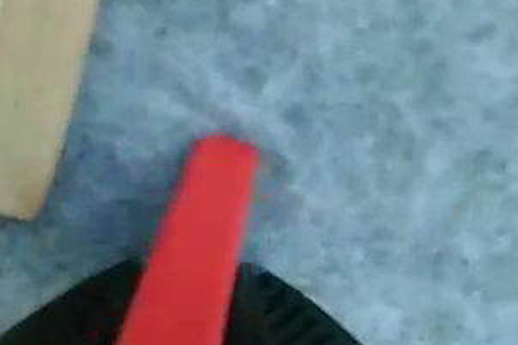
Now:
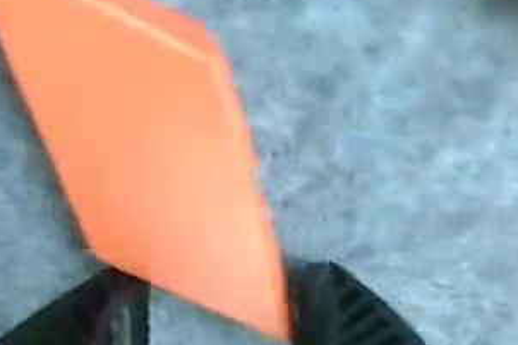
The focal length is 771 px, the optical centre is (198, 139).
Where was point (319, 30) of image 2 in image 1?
out of view
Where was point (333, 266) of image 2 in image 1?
on the gripper
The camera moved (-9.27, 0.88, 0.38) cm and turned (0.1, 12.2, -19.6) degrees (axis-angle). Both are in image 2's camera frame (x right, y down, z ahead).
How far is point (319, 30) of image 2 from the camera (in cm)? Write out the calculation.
In image 1: out of view, so can't triangulate
Depth by eye ≈ 9.8 cm
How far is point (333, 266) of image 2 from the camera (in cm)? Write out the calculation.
In image 1: it moves with the camera, so can't triangulate
Depth by eye ≈ 11.5 cm
